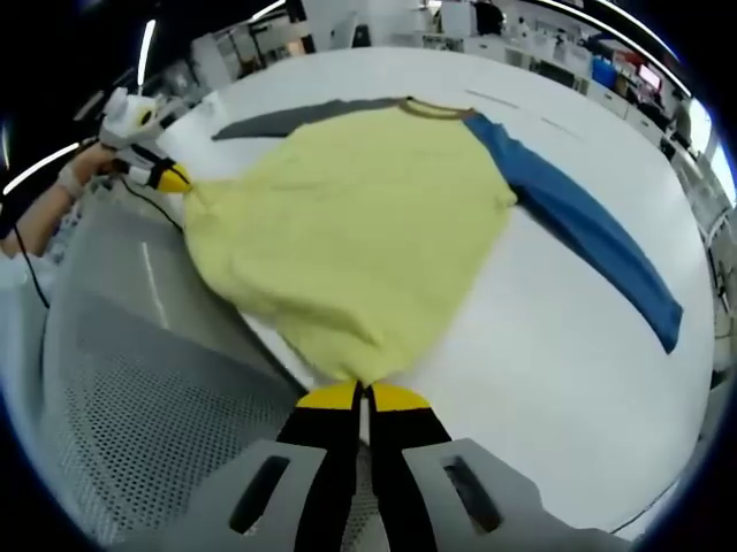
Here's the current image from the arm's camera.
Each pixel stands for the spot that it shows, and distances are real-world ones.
* **est. distance pixel (331, 98) to pixel (503, 179):** 42 centimetres.
* **depth of pixel (460, 398):** 14 centimetres.
* **larger camera distance pixel (503, 179) or pixel (268, 104):** Pixel (268, 104).
* **range to pixel (205, 300):** 21 centimetres.
* **pixel (182, 290) depth:** 23 centimetres.
* **pixel (460, 398) distance from pixel (205, 300):** 25 centimetres.
* **further back: pixel (331, 98) or pixel (393, 258):** Pixel (331, 98).
